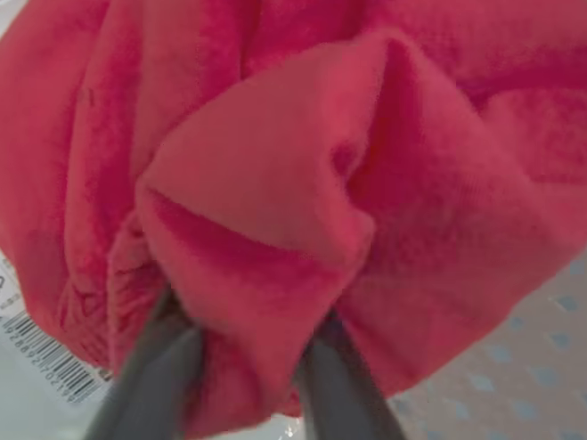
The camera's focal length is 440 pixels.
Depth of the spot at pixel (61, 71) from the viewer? 10.6cm
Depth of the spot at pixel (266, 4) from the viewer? 7.7cm
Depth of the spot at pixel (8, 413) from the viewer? 13.9cm
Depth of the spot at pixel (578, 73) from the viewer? 8.5cm
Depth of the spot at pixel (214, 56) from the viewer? 7.8cm
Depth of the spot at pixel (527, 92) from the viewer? 8.5cm
